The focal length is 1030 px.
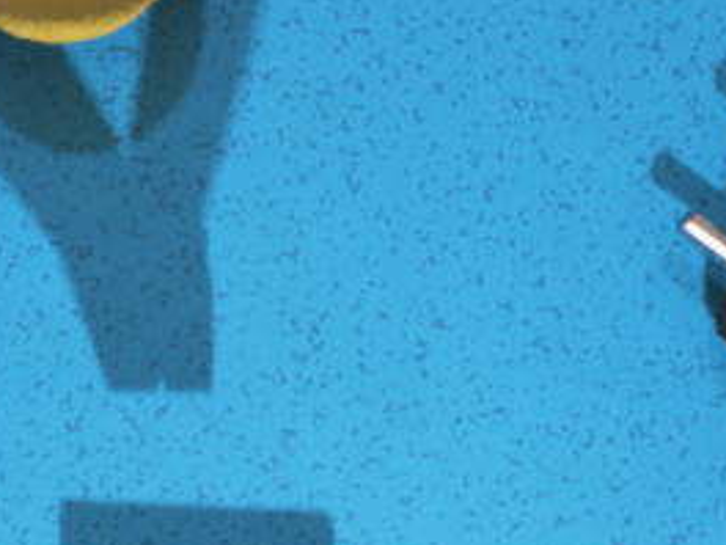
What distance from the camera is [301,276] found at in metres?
0.186

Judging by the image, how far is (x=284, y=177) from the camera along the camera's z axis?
0.186 metres

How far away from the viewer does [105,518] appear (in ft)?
0.589

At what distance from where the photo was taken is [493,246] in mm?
191

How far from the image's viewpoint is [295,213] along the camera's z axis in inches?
7.32

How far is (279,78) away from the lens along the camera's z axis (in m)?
0.186

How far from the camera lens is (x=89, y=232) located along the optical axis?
18.0 centimetres
